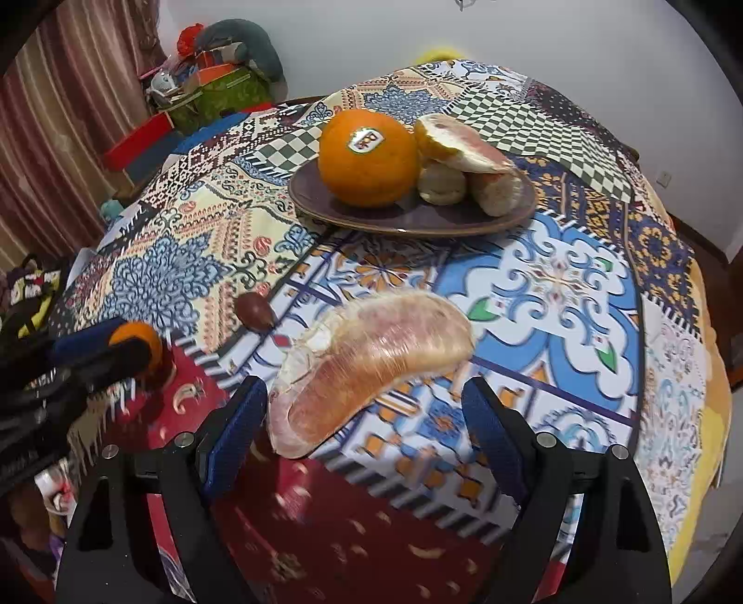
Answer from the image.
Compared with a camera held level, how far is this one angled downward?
53°
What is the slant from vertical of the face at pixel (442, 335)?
72°
